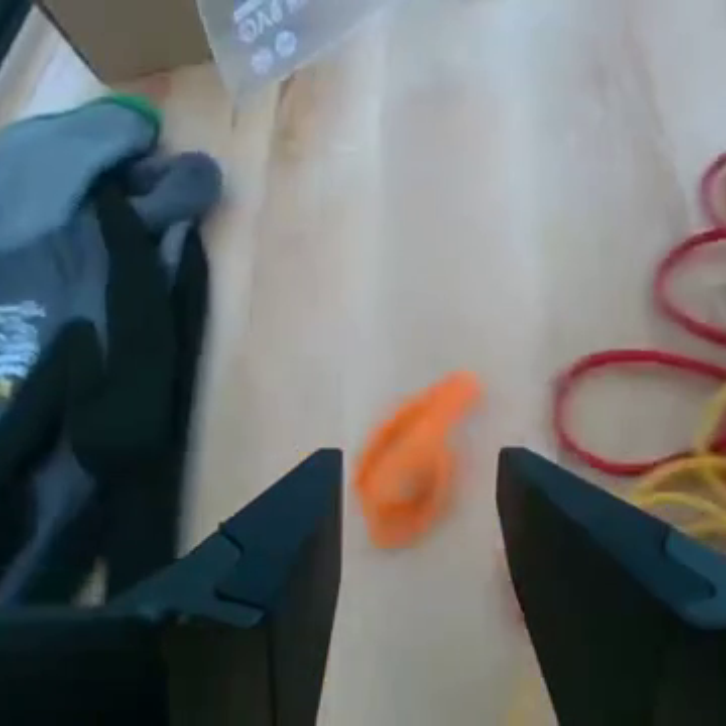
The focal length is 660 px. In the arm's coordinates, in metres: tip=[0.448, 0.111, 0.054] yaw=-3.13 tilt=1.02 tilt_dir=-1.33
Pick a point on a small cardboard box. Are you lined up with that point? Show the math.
Small cardboard box: pixel (136, 39)
Spot straight below the gripper: (487, 566)
Error right in the picture ≈ -0.119 m
Error up in the picture ≈ 0.235 m
Picture right, in the arm's axes = (cos(yaw), sin(yaw)) = (cos(-3.13), sin(-3.13)) = (-1.000, -0.012)
Picture up, in the arm's axes = (-sin(yaw), cos(yaw)) = (0.012, -1.000)
Move = error right × picture right + error up × picture up = -0.119 × (-1.000, -0.012) + 0.235 × (0.012, -1.000) = (0.122, -0.234) m
New position = tip + move = (0.448, 0.111) + (0.122, -0.234) = (0.570, -0.123) m
Length of the move = √(0.122² + (-0.234)²) = 0.264 m
Lined up (within 0.02 m)? 0.264 ≥ 0.02, so no
